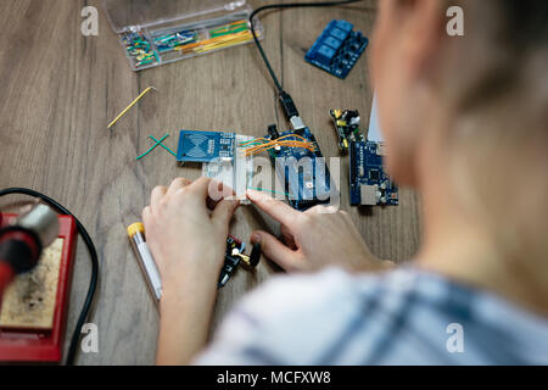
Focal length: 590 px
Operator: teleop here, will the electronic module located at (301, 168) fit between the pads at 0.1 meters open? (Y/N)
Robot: Y
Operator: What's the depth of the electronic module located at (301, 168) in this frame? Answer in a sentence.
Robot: Measured from the camera, the electronic module located at (301, 168) is 59.7 centimeters away.
